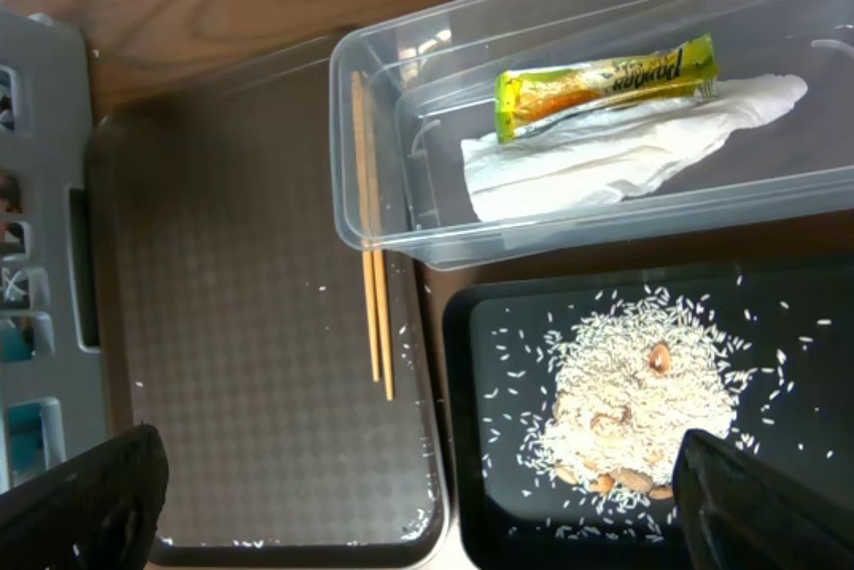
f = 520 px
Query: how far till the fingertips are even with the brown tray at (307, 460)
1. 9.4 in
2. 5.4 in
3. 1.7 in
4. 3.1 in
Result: 1. 9.4 in
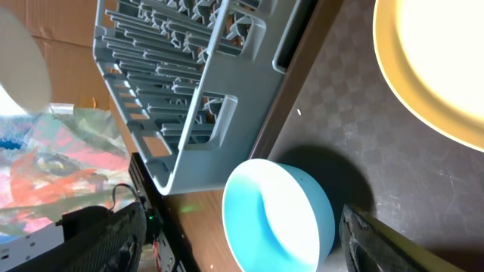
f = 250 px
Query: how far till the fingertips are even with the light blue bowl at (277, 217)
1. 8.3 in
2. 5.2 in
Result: 2. 5.2 in
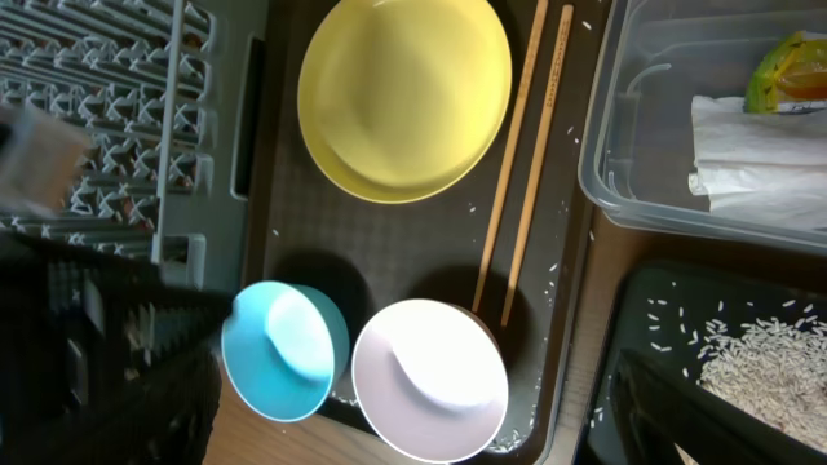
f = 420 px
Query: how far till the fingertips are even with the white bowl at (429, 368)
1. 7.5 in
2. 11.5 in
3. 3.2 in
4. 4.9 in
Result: 1. 7.5 in
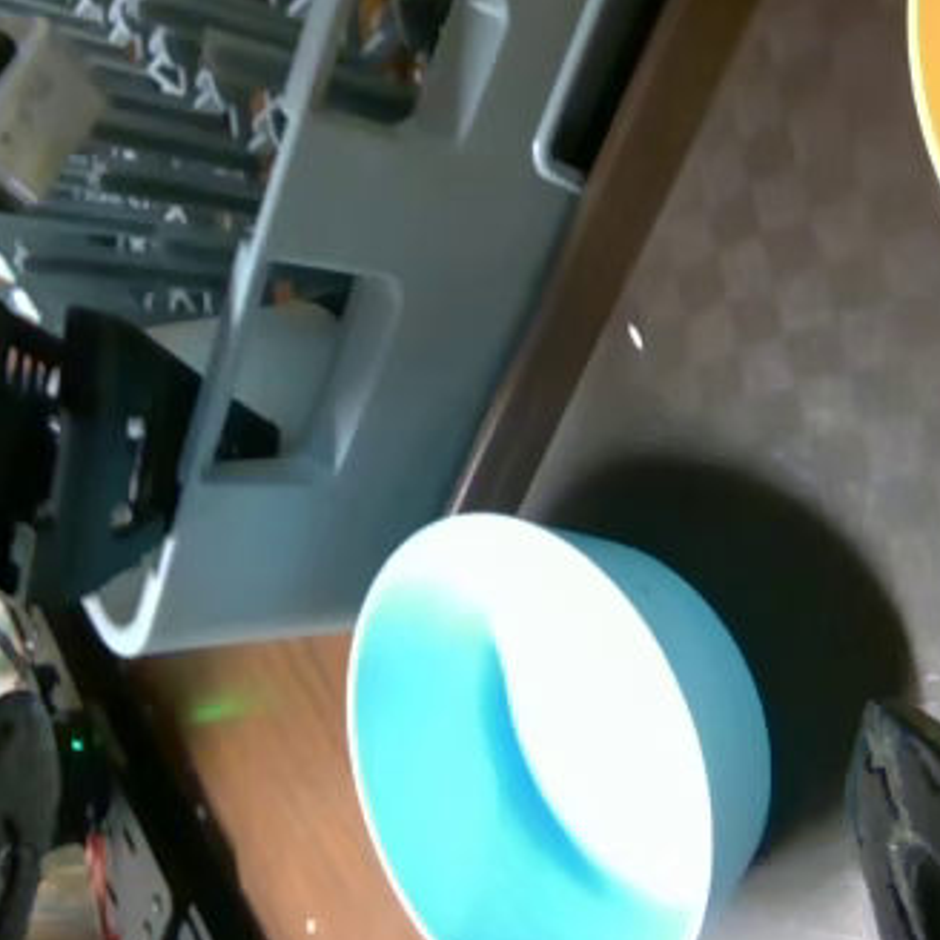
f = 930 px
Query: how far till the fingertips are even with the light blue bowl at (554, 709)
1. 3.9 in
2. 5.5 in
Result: 2. 5.5 in
